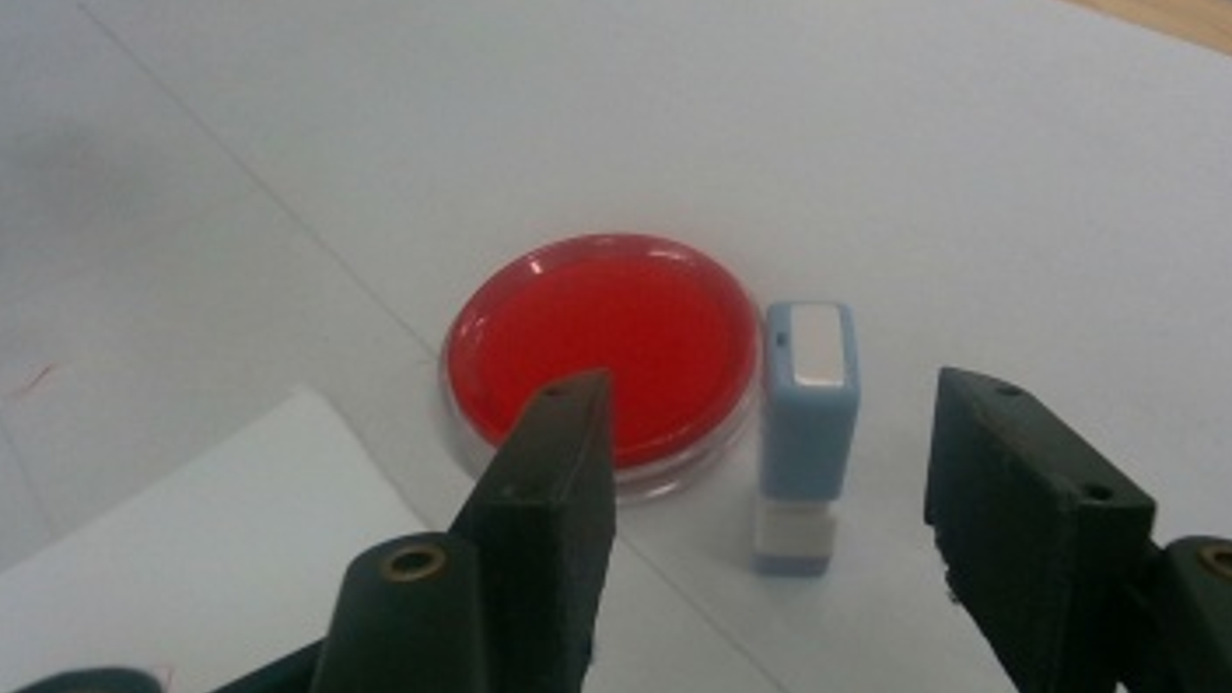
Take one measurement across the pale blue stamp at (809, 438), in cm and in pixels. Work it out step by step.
Real span ≈ 1.5 cm
Edge pixels: (766, 436), (853, 441)
Span in the image = √((853 − 766)² + (441 − 436)²) = 87 px
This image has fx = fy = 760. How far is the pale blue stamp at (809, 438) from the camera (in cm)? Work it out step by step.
Depth = focal length × real span / span in the image = 760 × 1.5 / 87 = 13.1 cm
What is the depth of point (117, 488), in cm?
18.1
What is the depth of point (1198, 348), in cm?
19.9
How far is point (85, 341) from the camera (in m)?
0.212
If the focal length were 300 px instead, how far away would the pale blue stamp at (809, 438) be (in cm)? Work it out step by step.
Depth = focal length × real span / span in the image = 300 × 1.5 / 87 = 5.2 cm
